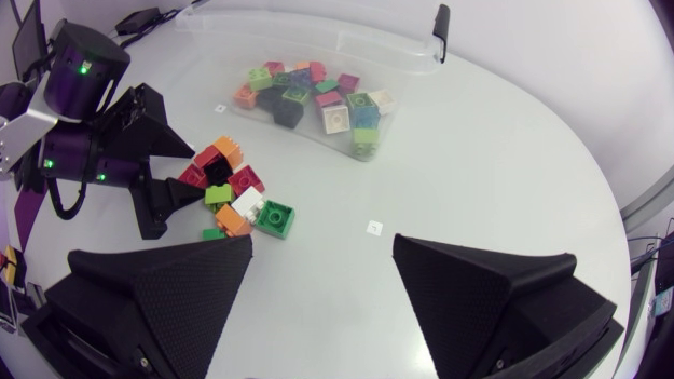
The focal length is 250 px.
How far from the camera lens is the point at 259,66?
0.225 metres

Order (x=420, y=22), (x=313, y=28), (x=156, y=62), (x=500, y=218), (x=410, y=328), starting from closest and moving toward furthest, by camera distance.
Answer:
(x=313, y=28) < (x=410, y=328) < (x=420, y=22) < (x=500, y=218) < (x=156, y=62)

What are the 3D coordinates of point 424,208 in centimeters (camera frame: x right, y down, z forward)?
(10.6, 2.4, 28.6)

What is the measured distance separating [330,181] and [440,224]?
0.144 metres

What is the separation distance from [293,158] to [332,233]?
0.361ft

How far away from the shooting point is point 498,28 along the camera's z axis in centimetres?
36.0

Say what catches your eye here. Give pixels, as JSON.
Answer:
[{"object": "clear container", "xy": [406, 61]}]

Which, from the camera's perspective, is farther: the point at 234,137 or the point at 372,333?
the point at 234,137

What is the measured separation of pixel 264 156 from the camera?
30.9cm

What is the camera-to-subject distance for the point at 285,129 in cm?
32.4

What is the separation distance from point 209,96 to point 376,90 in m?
0.310

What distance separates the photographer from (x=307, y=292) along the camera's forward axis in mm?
237

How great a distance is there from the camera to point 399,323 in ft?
0.738

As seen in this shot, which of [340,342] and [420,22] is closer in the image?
[340,342]

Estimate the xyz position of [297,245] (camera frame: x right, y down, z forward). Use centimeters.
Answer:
(-4.3, 6.1, 25.9)

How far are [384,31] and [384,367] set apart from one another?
0.406 meters

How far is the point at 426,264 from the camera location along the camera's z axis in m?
0.079

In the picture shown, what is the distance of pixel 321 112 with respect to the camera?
25.7 centimetres
